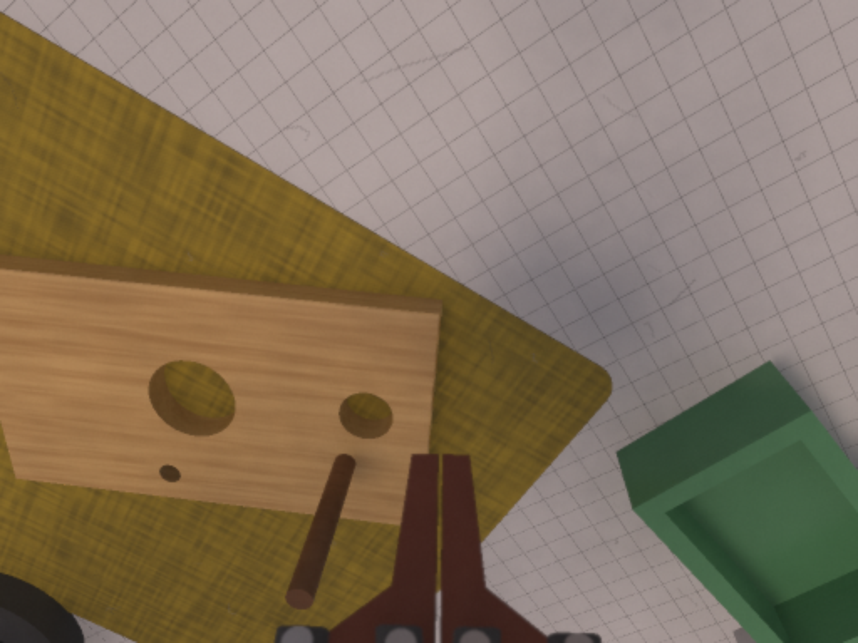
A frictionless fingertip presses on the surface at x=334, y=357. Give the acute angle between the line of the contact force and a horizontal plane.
90 deg.
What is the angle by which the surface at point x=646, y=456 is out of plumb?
0 deg.
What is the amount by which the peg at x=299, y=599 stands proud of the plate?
6.9 centimeters.
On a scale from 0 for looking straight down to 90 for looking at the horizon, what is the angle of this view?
26 deg.
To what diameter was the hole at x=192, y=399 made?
3.6 centimeters.
